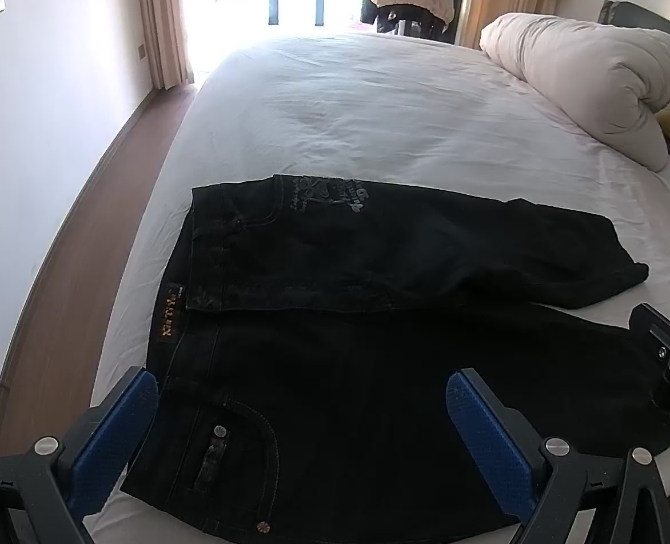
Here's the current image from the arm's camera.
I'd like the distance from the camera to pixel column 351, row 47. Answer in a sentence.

I'd estimate 112.5 cm.

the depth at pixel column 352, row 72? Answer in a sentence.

It's about 94.7 cm away.

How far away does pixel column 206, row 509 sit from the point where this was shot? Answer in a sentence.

I'd say 23.5 cm.

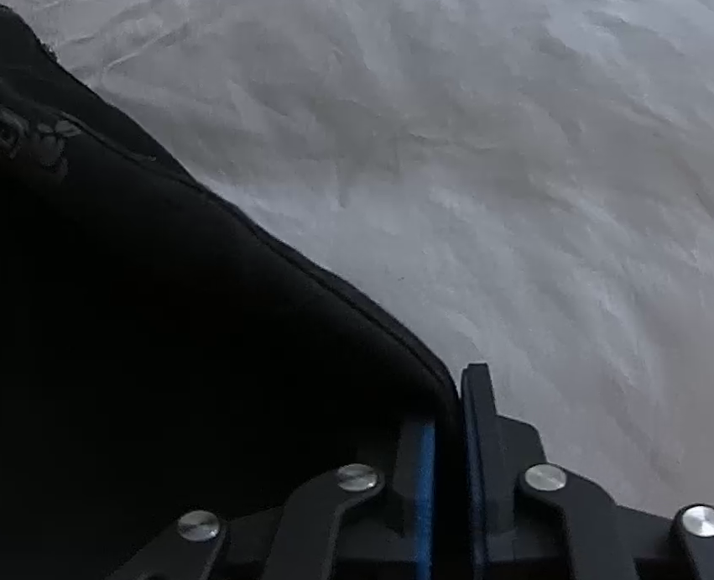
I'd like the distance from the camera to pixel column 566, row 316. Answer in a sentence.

I'd estimate 15.9 cm.

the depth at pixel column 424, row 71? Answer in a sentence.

It's about 17.8 cm away.

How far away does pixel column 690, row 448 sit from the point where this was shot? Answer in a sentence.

I'd say 14.6 cm.

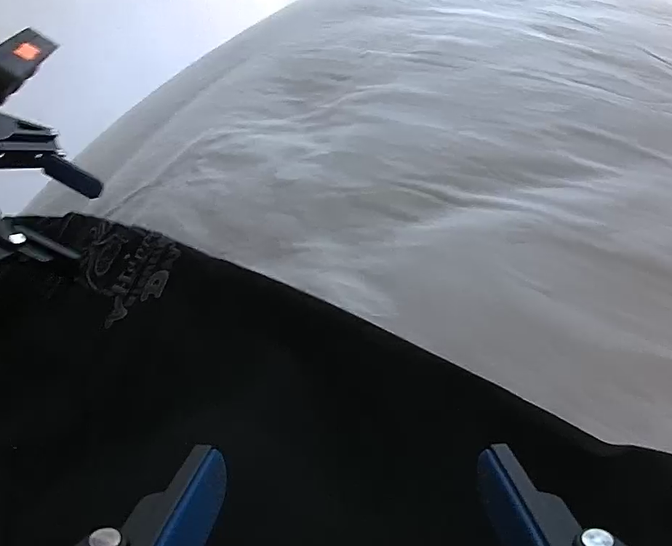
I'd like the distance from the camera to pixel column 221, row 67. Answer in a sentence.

I'd estimate 48.8 cm.

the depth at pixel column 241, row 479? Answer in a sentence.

It's about 17.8 cm away.

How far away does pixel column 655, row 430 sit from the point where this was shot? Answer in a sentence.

I'd say 16.9 cm.

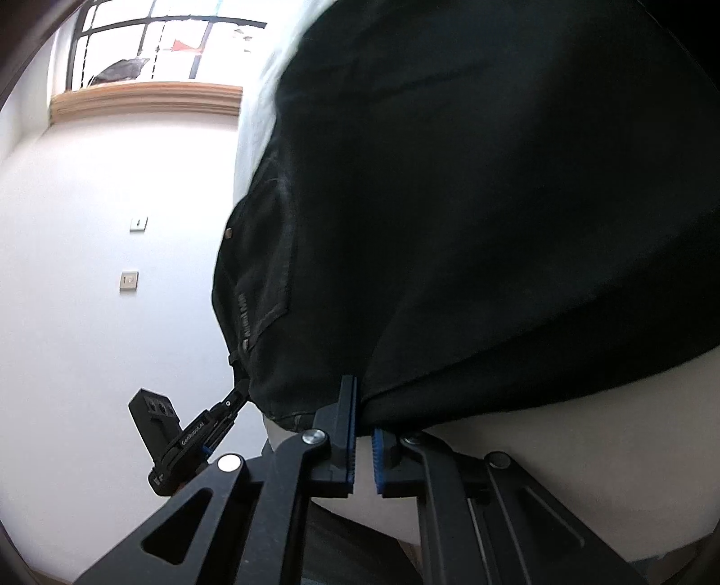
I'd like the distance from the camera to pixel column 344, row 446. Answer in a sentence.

I'd estimate 7.8 cm.

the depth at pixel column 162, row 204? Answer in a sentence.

It's about 111.4 cm away.

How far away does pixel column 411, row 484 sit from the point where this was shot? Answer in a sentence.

I'd say 6.5 cm.

